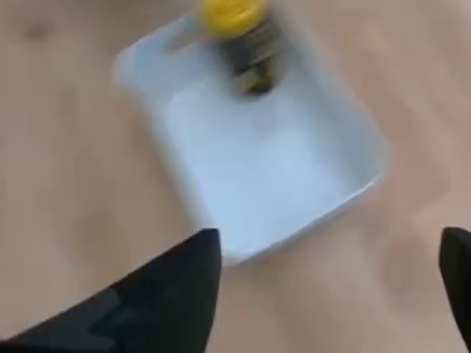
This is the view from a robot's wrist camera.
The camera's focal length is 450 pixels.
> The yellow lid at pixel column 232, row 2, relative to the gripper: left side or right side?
left
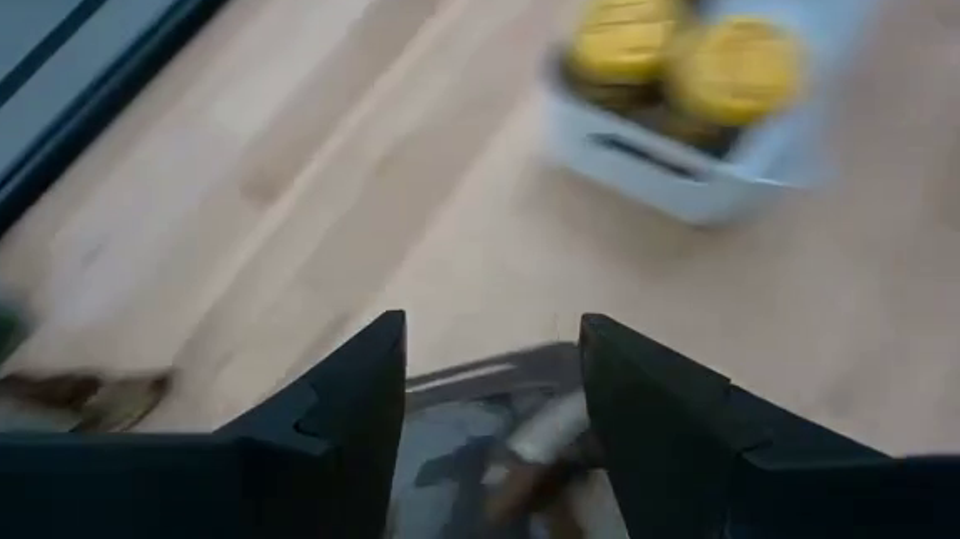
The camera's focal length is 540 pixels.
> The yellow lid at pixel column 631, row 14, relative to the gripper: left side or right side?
right
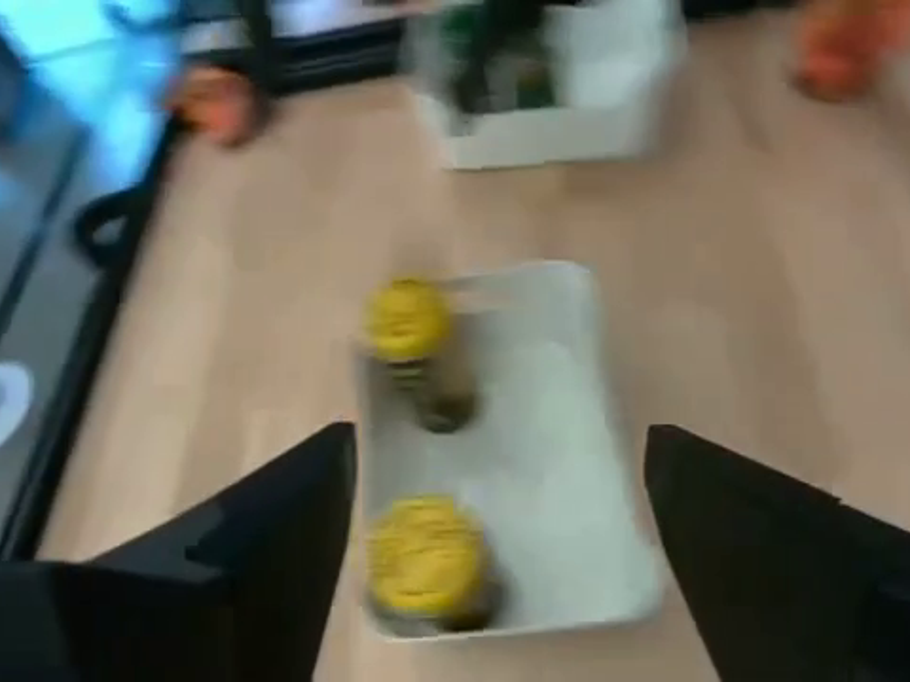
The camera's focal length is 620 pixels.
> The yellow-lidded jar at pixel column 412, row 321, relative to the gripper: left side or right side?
left
